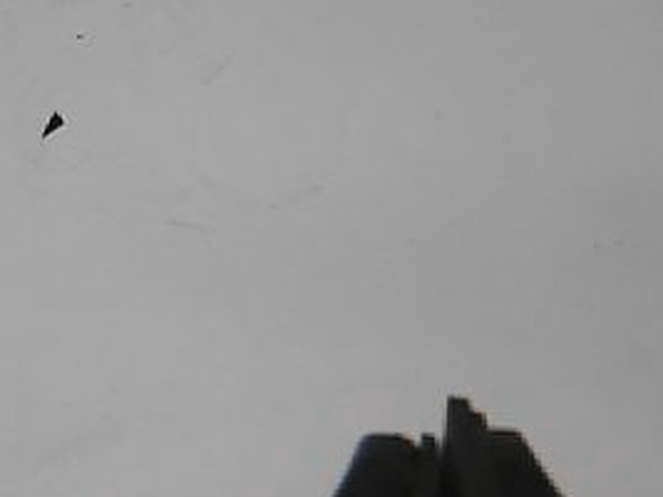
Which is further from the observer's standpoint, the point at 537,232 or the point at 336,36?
the point at 336,36

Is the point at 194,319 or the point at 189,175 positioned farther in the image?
the point at 189,175

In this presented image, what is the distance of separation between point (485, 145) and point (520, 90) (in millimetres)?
26

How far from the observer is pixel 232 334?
13.50 inches

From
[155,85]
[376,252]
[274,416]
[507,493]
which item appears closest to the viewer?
[507,493]

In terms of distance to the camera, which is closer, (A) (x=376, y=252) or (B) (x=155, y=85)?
(A) (x=376, y=252)

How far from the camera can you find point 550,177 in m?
0.371

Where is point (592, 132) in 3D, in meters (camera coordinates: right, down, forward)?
(0.083, -0.037, 0.381)

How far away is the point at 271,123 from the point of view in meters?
0.385

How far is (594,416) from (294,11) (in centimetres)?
17.3

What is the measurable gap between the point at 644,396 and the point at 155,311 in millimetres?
138

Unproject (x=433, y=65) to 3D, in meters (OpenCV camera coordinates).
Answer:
(0.033, -0.060, 0.398)

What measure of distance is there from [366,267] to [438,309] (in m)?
0.025

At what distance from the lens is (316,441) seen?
0.325 m

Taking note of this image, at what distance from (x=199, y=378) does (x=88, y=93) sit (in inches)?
4.30

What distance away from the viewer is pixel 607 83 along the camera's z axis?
1.289ft

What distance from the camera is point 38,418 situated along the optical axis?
329 millimetres

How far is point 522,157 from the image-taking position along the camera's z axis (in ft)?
1.233

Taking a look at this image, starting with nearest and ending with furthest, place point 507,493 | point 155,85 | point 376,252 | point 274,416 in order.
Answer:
point 507,493
point 274,416
point 376,252
point 155,85

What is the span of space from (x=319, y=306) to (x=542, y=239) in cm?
7.0

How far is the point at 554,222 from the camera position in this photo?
1.188ft

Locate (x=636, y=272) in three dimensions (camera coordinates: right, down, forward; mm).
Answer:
(90, 7, 352)

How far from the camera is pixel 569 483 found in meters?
0.318
